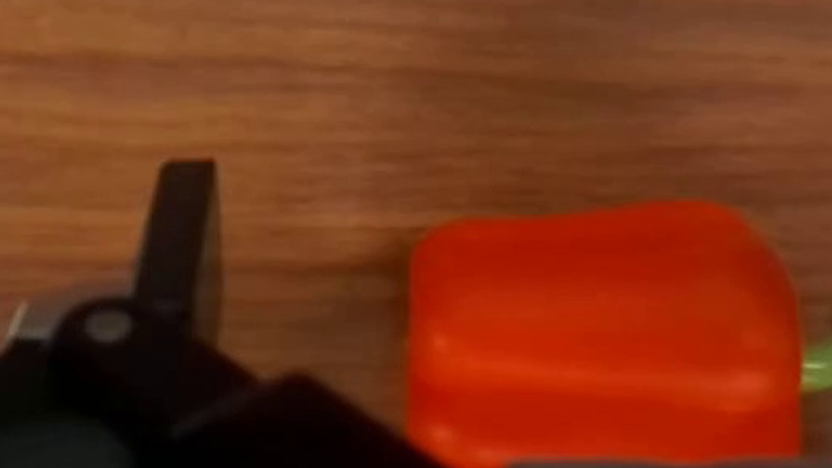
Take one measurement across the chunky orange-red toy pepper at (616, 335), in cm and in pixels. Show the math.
Real size ~ 5.7 cm
Endpoints: (405, 349), (802, 324)
Apparent size = sqrt((802 - 405)**2 + (349 - 324)**2) = 398 px
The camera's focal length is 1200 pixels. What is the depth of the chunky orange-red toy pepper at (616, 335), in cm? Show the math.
Depth = focal length * real size / apparent size = 1200 * 5.7 / 398 = 17.2 cm
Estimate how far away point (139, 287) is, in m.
0.12
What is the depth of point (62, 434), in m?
0.11
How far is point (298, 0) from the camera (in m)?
0.20
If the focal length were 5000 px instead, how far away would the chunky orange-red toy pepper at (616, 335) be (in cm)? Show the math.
Depth = focal length * real size / apparent size = 5000 * 5.7 / 398 = 71.6 cm
